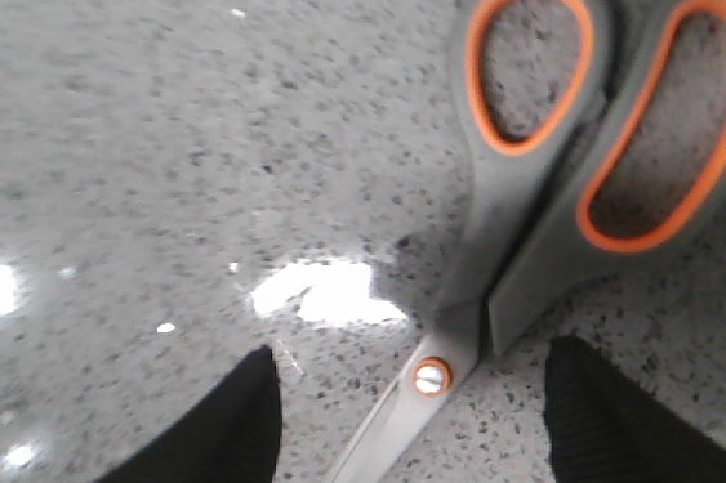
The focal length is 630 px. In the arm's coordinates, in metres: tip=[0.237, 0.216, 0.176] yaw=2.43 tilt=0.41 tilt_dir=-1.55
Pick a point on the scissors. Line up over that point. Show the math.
Scissors: at (531, 245)
Spot straight below the gripper: (473, 329)
Gap right in the image ~ 0.017 m
Gap up in the image ~ 0.022 m
Image right, in the arm's axes = (cos(yaw), sin(yaw)) = (cos(2.43), sin(2.43)) = (-0.757, 0.653)
Image up, in the arm's axes = (-sin(yaw), cos(yaw)) = (-0.653, -0.757)
Move = gap right * image right + gap up * image up = 0.017 * (-0.757, 0.653) + 0.022 * (-0.653, -0.757) = (-0.027, -0.006) m
New position = tip + move = (0.237, 0.216) + (-0.027, -0.006) = (0.210, 0.210) m
Distance to move = sqrt((-0.027)**2 + (-0.006)**2) = 0.028 m
Lined up before the move (within 0.02 m)? 0.028 >= 0.02, so no
